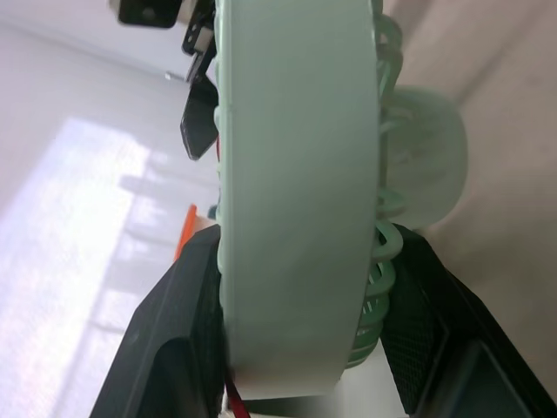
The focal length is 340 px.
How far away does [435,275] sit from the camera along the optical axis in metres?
0.066

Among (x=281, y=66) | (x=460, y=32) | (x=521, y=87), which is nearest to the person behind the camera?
(x=281, y=66)

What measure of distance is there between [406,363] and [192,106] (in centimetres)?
21.7

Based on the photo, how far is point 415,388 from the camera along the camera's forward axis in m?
0.065

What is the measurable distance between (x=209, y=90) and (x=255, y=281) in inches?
8.43

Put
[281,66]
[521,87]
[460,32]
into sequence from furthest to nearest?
1. [460,32]
2. [521,87]
3. [281,66]

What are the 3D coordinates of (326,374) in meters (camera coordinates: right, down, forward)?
(0.010, 0.035, 0.072)

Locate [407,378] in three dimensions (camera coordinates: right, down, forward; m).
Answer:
(0.026, 0.035, 0.069)

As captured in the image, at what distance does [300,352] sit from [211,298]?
0.020 m

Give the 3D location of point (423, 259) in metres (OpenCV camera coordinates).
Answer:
(0.030, 0.011, 0.071)

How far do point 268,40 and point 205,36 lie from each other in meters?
0.212

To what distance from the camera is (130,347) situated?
55 millimetres

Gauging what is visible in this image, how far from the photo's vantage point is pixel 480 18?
0.192 metres

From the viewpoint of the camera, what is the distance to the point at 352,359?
73 mm

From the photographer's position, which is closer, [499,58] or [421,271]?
[421,271]

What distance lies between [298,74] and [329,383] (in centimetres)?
6.4

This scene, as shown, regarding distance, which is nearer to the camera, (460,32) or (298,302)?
(298,302)

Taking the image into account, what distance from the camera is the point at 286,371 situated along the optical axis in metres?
0.069

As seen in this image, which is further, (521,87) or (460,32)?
(460,32)

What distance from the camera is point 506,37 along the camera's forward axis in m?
0.170

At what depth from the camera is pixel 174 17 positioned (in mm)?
235

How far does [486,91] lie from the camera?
0.172 metres

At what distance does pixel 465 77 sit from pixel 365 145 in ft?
0.568
